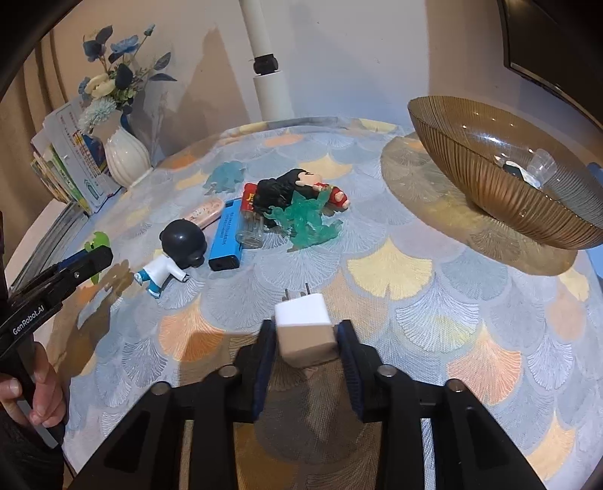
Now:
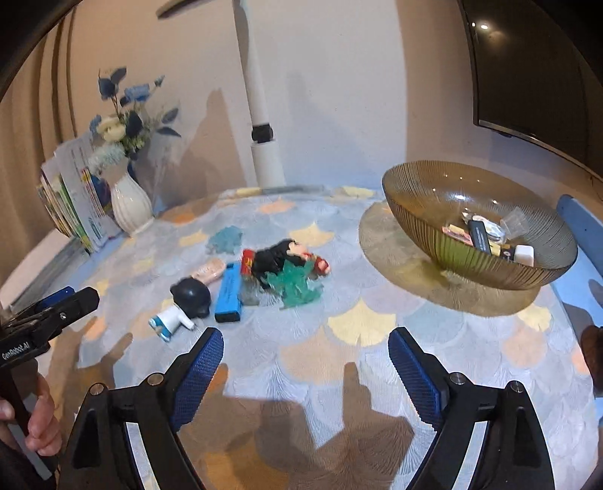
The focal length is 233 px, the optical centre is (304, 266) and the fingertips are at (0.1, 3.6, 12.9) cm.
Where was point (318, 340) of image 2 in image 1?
[335, 289]
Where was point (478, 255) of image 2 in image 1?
[529, 194]
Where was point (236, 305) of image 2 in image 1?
[234, 248]
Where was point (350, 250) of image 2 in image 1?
[372, 183]
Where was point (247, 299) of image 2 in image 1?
[248, 241]
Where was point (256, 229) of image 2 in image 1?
[260, 162]
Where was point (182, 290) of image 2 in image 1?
[171, 235]
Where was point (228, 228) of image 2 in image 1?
[229, 164]
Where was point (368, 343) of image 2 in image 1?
[399, 294]
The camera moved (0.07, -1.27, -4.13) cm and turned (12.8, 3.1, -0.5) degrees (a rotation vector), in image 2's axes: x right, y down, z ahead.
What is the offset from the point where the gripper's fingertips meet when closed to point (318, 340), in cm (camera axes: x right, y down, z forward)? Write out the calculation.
In image 1: (335, 289)
Lens distortion: small
Without the rotation = (335, 289) rotated by (-12.8, -3.1, 0.5) degrees = (323, 344)
Shift in x = 323 - 318 = 5 px, too small to triangulate
Depth ≈ 18.0 cm
Right of the camera ≈ 1.1 cm
Down from the camera ≈ 5.9 cm
Offset = (right, down, depth) - fingertips = (1.1, 5.9, 18.0) - (0.1, 3.6, 12.9) = (1.0, 2.3, 5.1) cm
Would the fingertips close on that exact spot? no
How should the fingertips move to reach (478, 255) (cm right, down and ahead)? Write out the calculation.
In image 1: (529, 194)
Lens distortion: too large to triangulate
Depth ≈ 13.8 cm
Right of the camera ≈ 13.0 cm
Down from the camera ≈ -0.8 cm
Offset = (right, down, depth) - fingertips = (13.0, -0.8, 13.8) - (0.1, 3.6, 12.9) = (12.9, -4.4, 0.9) cm
Would the fingertips close on that exact spot? no
